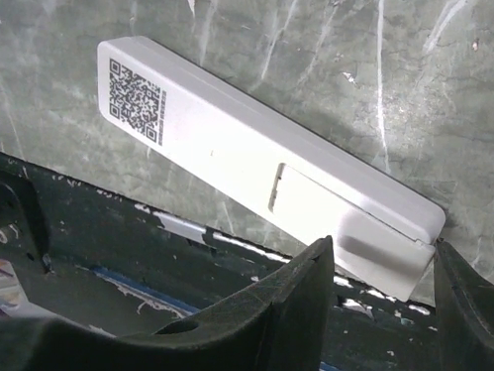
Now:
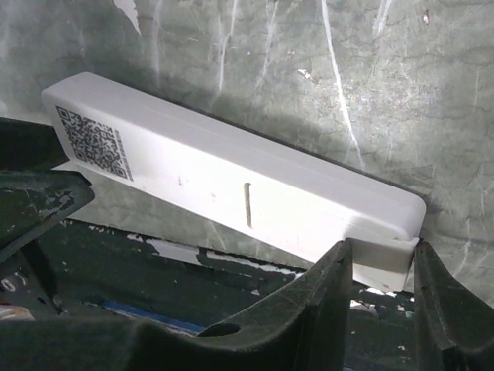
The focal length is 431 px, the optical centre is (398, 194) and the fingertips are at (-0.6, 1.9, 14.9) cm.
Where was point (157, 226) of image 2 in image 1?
[168, 200]
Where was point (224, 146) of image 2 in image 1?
[267, 125]
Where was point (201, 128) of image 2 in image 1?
[246, 106]
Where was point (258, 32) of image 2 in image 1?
[312, 31]
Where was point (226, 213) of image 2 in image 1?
[247, 193]
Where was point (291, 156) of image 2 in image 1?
[327, 148]
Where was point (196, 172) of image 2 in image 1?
[233, 146]
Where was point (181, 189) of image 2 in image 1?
[210, 161]
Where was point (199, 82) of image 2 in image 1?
[242, 69]
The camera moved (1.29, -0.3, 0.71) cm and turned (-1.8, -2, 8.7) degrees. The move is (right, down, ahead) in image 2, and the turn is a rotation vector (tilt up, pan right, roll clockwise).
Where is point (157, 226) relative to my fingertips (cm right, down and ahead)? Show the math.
Same point in image 1: (168, 200)
Lens distortion: small
With the camera's turn undone = (168, 200) rotated by (1.8, 2, -8.7) degrees = (190, 219)
Shift in x = 190 − 157 = 33 px
Pixels from centre = 190 − 398 = -208 px
Depth = (focal length × move right − pixels from centre × move ahead) / shift = (431 × 1.29 − (-208) × 0.71) / 33 = (555.99 − (-147.68)) / 33 = 703.67 / 33 = 21.3 cm
Right of the camera = (x − centre x) × depth / focal length = (157 − 398) × 21.3 / 431 = -11.9 cm
Down from the camera = (y − centre y) × depth / focal length = (226 − 194) × 21.3 / 431 = 1.6 cm
Offset = (right, down, depth) − fingertips = (-11.9, 1.6, 21.3) − (-0.6, 1.9, 14.9) = (-11.3, -0.3, 6.4) cm
Is that point where the fingertips would close? no
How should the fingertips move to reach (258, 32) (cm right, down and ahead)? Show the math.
Same point in image 1: (312, 31)
Lens distortion: small
With the camera's turn undone = (312, 31) rotated by (1.8, 2, -8.7) degrees = (302, 31)
Shift in x = 302 − 258 = 44 px
Pixels from centre = 302 − 398 = -96 px
Depth = (focal length × move right − pixels from centre × move ahead) / shift = (431 × 1.29 − (-96) × 0.71) / 44 = (555.99 − (-68.16)) / 44 = 624.15 / 44 = 14.2 cm
Right of the camera = (x − centre x) × depth / focal length = (258 − 398) × 14.2 / 431 = -4.6 cm
Down from the camera = (y − centre y) × depth / focal length = (32 − 194) × 14.2 / 431 = -5.3 cm
Offset = (right, down, depth) − fingertips = (-4.6, -5.3, 14.2) − (-0.6, 1.9, 14.9) = (-4.0, -7.2, -0.7) cm
Is that point where the fingertips would close? no
